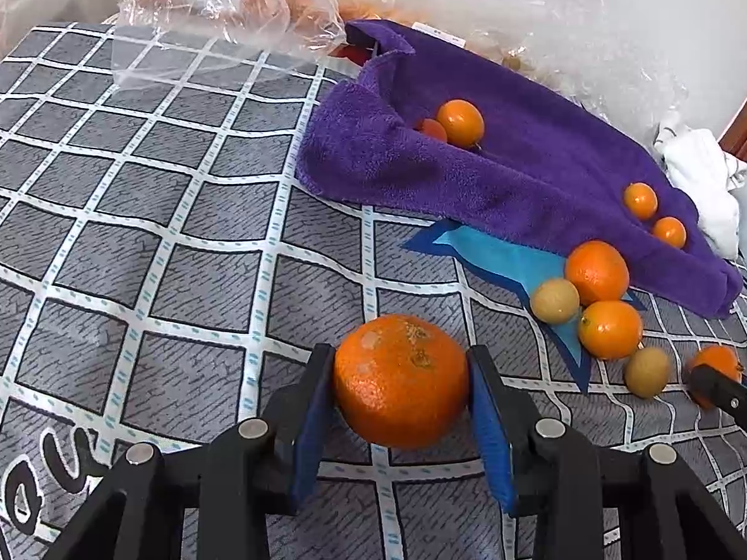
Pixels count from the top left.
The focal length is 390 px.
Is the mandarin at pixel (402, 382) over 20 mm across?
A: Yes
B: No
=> A
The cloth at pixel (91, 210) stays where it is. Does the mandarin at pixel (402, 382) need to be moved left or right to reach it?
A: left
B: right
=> A
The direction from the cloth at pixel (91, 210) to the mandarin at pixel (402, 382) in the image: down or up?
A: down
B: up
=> A
